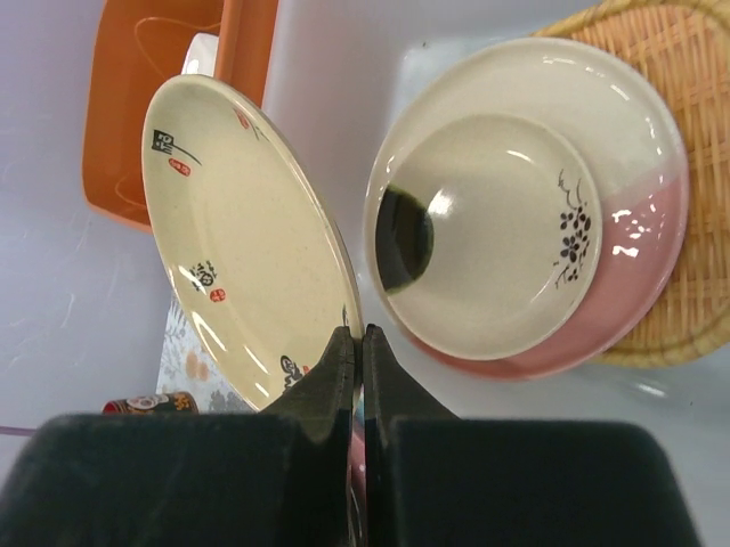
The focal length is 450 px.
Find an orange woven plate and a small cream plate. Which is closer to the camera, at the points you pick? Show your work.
Orange woven plate: pixel (673, 68), depth ≈ 21.8 cm
Small cream plate: pixel (491, 239), depth ≈ 28.4 cm
Depths: 21.8 < 28.4
Closer to the camera: orange woven plate
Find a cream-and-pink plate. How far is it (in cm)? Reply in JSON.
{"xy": [639, 274], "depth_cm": 22.5}
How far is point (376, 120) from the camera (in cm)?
42.1
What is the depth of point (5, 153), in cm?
60.5
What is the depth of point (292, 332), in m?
0.19
